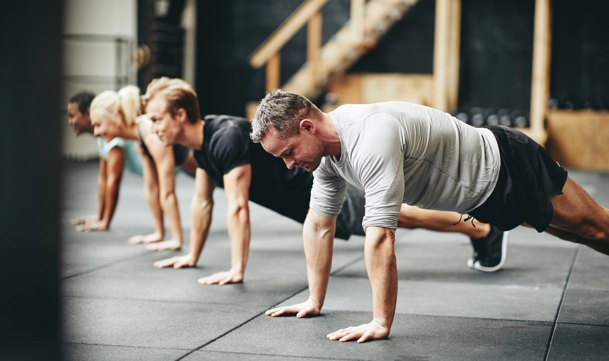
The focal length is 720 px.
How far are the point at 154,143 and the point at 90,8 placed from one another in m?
8.08

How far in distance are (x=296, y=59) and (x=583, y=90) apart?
526cm

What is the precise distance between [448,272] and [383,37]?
9284 mm

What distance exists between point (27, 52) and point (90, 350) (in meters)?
1.58

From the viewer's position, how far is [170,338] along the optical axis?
2801 millimetres

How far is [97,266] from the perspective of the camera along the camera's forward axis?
439cm

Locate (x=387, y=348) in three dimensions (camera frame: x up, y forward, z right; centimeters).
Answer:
(-62, 266, 31)

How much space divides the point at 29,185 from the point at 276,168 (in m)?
2.63

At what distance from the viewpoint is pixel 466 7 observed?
12.5 metres

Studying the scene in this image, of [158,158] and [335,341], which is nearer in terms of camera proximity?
[335,341]

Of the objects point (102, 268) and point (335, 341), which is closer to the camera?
point (335, 341)

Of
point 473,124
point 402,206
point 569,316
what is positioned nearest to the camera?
point 569,316

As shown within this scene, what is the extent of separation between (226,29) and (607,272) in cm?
1106

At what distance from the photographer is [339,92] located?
12953 mm

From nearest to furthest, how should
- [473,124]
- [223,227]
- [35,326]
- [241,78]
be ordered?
[35,326]
[223,227]
[473,124]
[241,78]

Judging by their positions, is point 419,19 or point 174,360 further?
point 419,19

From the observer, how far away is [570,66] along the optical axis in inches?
478

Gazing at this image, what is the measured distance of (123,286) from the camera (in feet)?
12.6

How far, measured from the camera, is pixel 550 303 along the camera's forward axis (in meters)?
3.47

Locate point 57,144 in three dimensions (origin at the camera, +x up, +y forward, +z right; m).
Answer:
(0.07, 1.32, -0.45)

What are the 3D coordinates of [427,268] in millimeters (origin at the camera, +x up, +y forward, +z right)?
(-545, 4430, 759)

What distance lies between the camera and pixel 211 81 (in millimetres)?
14305

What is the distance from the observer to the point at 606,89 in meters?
12.0
